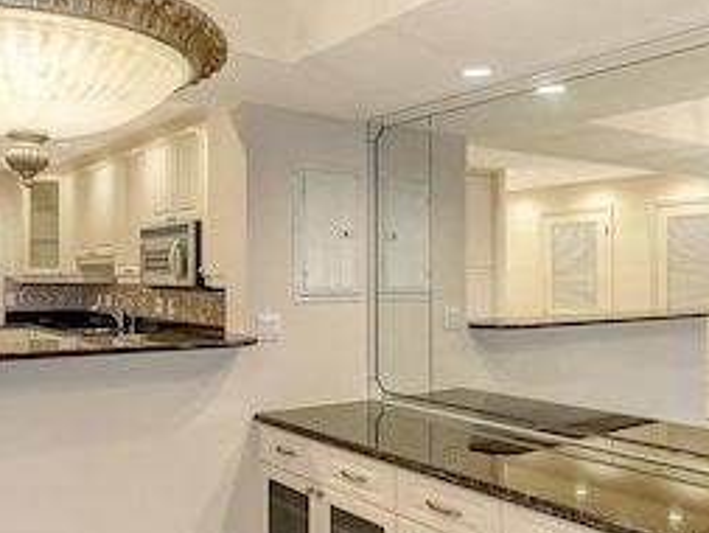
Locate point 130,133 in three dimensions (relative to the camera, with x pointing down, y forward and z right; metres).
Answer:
(-0.79, 4.37, -1.35)

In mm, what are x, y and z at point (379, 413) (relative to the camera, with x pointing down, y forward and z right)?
(663, 3308, 102)

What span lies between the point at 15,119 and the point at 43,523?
2035 mm

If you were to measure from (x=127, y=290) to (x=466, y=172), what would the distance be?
2.90m

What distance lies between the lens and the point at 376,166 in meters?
3.63

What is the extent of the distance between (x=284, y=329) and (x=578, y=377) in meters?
1.29

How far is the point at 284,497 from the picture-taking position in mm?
3168

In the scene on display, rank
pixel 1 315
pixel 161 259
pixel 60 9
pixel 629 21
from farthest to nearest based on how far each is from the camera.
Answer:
pixel 1 315, pixel 161 259, pixel 629 21, pixel 60 9

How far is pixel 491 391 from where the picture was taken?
312 centimetres

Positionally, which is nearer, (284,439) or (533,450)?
(533,450)

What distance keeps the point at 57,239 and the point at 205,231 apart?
282cm

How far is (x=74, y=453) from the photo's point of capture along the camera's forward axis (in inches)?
113

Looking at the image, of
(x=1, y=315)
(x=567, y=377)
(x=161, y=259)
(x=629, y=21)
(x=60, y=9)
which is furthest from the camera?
(x=1, y=315)

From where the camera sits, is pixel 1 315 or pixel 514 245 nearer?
pixel 514 245

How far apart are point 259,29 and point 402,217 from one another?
126 centimetres

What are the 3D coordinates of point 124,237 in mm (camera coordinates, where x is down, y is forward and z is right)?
(-178, 4559, -1449)

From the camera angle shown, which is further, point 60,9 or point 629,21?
point 629,21

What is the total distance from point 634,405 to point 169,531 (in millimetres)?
1933

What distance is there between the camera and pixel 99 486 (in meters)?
2.92

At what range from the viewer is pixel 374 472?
8.70 ft

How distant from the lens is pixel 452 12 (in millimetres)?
2195

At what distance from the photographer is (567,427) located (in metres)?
2.71

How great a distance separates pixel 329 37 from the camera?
248 centimetres
